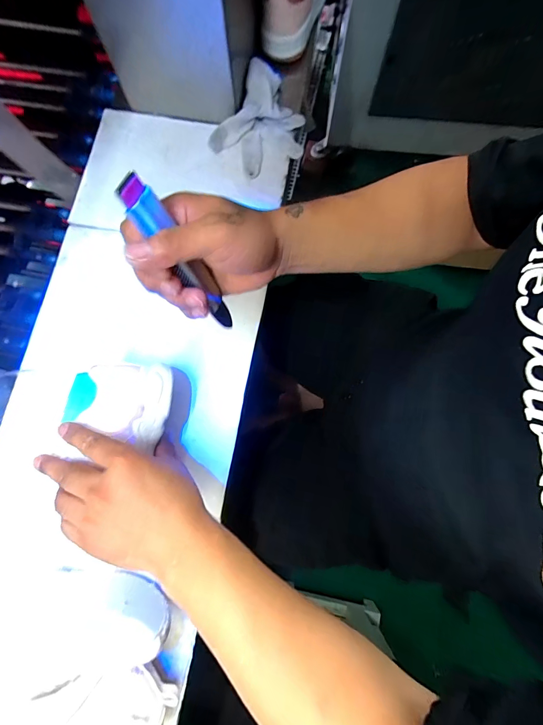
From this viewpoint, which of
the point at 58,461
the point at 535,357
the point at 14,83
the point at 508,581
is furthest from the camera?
the point at 14,83

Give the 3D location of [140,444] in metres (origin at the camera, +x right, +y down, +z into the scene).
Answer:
(-0.134, 0.083, 0.335)

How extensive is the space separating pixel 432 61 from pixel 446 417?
108.0 cm

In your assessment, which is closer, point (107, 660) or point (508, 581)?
point (508, 581)

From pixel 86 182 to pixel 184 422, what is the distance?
37.7cm

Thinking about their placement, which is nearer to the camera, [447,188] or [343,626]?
[343,626]

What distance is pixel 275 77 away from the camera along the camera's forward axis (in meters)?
0.495

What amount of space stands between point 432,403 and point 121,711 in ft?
1.403

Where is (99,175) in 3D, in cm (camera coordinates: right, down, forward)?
(-25.1, -27.3, 47.0)

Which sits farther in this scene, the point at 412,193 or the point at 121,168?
the point at 121,168

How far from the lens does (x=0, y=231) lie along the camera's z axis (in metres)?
0.511

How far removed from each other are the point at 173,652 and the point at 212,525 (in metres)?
0.215

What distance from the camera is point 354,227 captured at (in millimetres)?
304

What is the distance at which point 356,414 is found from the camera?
0.503 m

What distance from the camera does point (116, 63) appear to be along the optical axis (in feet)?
1.421

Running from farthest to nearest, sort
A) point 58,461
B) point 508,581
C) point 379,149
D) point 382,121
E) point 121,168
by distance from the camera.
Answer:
point 379,149 → point 382,121 → point 121,168 → point 58,461 → point 508,581

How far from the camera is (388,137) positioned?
1175mm

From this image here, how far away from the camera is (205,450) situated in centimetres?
40.9

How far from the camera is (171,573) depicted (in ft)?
0.841

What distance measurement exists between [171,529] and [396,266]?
327 millimetres

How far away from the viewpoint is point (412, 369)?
433 millimetres

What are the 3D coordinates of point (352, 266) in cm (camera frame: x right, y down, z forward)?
(8.2, -9.9, 33.5)

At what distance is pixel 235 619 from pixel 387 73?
4.198 ft
